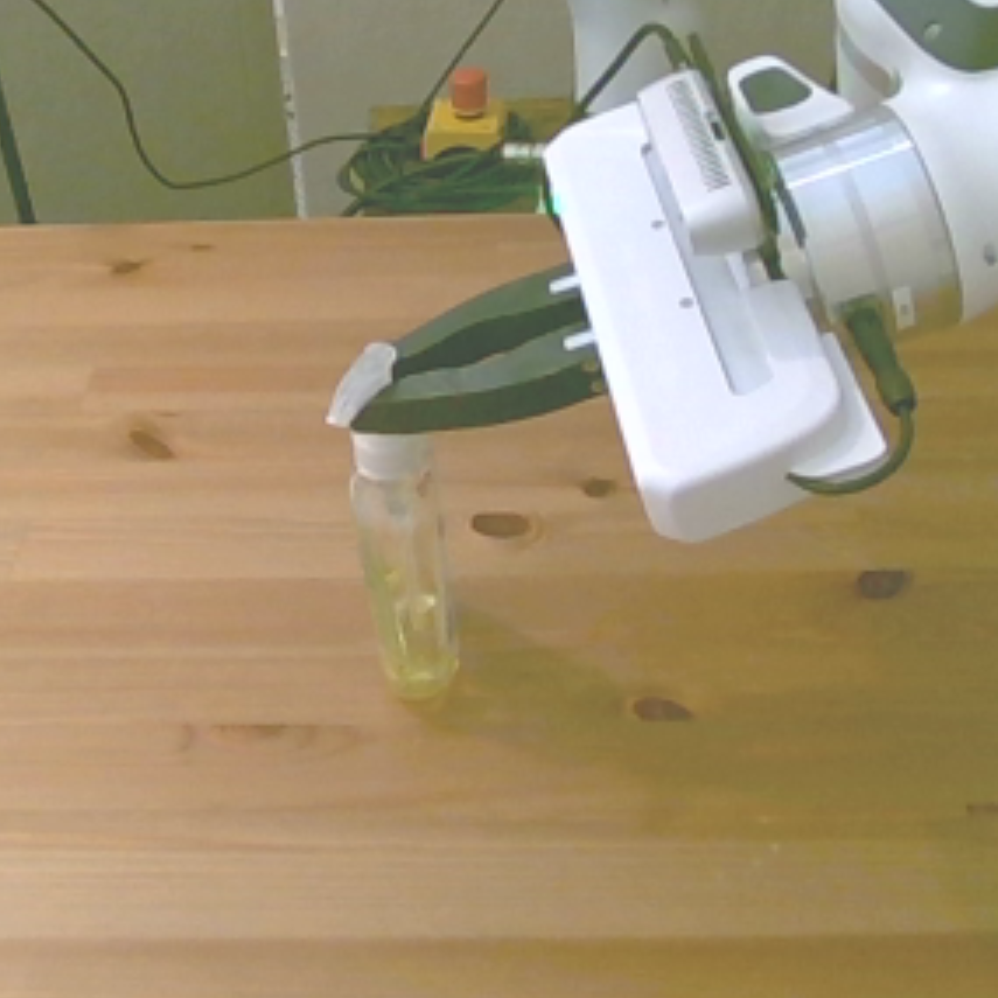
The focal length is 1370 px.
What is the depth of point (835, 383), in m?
0.446
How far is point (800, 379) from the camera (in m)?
0.451
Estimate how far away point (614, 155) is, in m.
0.561
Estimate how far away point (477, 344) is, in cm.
53.1
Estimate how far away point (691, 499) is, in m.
0.444
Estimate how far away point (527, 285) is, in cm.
53.7
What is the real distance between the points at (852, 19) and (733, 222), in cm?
9.8
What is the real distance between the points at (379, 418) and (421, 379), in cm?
2.4
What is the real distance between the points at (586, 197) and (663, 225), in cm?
3.9
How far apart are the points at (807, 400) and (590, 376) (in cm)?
8.7
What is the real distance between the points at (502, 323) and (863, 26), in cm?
17.6
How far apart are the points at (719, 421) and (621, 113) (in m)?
0.170
